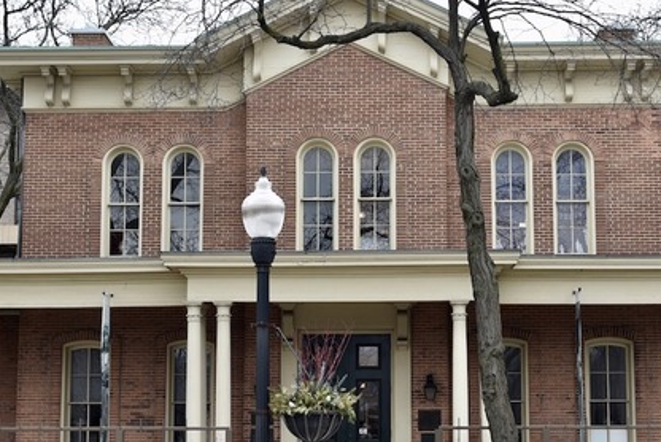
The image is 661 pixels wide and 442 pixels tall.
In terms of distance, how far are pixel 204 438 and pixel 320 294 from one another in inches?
123

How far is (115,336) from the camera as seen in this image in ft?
66.7

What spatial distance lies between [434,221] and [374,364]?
113 inches

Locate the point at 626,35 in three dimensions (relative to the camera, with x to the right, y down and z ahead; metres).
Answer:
(4.38, -2.73, 15.82)

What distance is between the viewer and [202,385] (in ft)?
61.5

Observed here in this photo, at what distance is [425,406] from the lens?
62.9ft

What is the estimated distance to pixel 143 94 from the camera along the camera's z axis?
2120cm

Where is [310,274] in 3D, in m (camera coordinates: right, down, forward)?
(-0.33, 0.89, 17.80)

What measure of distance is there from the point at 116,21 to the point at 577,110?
12526mm

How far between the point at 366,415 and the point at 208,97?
6.87m

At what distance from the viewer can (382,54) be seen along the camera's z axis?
20149mm

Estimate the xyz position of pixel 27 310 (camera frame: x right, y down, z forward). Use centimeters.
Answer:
(-578, 172, 2054)

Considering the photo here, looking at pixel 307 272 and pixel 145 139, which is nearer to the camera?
pixel 307 272

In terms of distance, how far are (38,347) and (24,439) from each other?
176 cm

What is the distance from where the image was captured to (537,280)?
1810 cm

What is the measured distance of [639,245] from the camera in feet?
65.9

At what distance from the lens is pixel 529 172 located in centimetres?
2047

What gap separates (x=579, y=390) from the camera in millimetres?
17914

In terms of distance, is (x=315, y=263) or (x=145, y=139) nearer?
(x=315, y=263)

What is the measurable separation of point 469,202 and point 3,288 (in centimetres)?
914
